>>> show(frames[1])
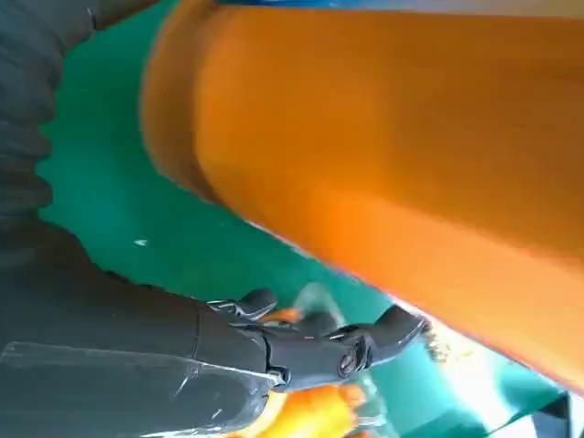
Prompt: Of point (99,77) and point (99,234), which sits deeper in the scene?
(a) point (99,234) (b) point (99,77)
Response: a

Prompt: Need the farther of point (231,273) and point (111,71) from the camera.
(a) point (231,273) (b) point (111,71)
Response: a

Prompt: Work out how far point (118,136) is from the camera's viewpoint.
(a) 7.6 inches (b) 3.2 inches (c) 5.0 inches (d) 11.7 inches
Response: a

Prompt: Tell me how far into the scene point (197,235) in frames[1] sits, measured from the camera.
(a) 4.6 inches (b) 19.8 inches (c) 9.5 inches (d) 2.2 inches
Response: c

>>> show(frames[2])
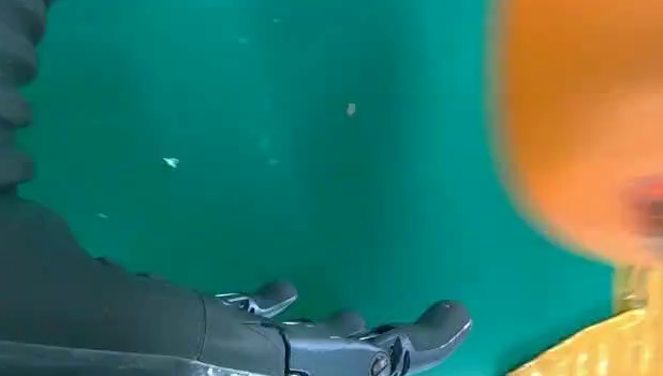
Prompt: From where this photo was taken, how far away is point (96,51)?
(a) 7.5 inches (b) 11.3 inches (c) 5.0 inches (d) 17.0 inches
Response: a

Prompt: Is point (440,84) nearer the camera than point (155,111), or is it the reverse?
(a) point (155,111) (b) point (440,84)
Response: a

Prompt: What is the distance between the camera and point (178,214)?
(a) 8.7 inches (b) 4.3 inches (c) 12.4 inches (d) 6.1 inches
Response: a

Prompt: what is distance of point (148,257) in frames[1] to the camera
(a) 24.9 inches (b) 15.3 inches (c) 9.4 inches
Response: c

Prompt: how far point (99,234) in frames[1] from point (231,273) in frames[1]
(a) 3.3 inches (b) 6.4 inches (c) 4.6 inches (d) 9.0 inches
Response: a

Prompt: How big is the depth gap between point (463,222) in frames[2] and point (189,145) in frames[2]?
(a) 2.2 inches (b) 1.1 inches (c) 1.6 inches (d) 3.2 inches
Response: a

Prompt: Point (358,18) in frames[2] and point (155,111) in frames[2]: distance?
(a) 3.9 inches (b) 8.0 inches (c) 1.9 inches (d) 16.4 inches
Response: a

